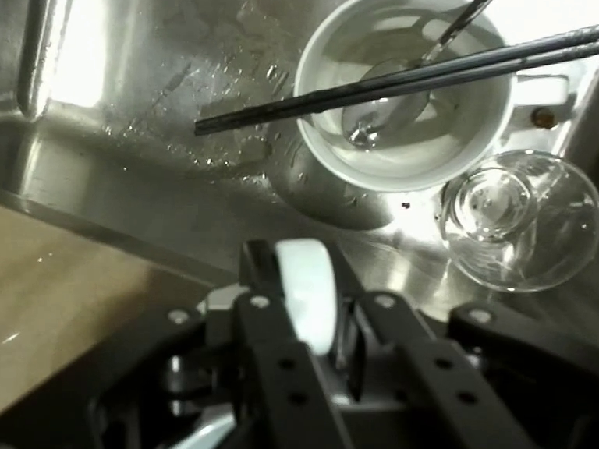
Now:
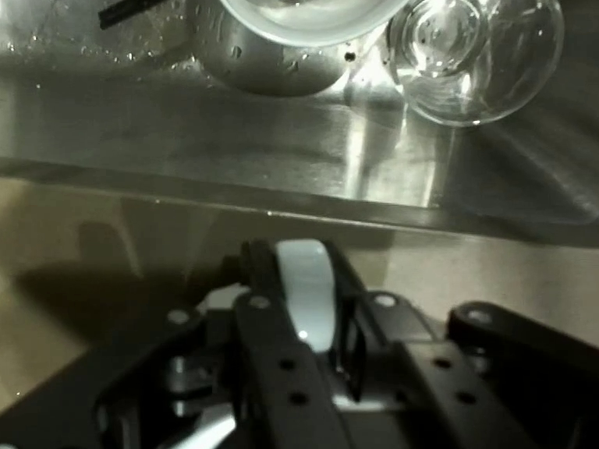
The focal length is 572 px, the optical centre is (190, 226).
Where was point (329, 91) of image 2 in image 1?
[381, 231]
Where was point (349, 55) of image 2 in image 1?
[405, 204]
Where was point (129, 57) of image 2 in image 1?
[208, 162]
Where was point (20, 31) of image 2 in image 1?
[120, 119]
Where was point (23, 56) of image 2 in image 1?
[117, 140]
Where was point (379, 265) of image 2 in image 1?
hidden
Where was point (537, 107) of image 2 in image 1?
[572, 290]
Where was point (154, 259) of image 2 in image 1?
hidden
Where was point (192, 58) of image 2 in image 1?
[262, 175]
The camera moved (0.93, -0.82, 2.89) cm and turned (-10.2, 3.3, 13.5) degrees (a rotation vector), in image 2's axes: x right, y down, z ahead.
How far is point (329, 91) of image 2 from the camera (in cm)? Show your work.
Same point in image 1: (381, 231)
Lens distortion: small
Without the rotation = (381, 231) rotated by (10.2, -3.3, -13.5) degrees = (333, 89)
Shift in x = 333 − 329 = 4 px, too small to triangulate
Depth by eye ≈ 35.6 cm
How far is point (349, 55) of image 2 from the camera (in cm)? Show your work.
Same point in image 1: (405, 204)
Lens distortion: small
Without the rotation = (405, 204) rotated by (10.2, -3.3, -13.5) degrees = (351, 56)
Shift in x = 351 − 349 = 2 px, too small to triangulate
Depth by eye ≈ 34.8 cm
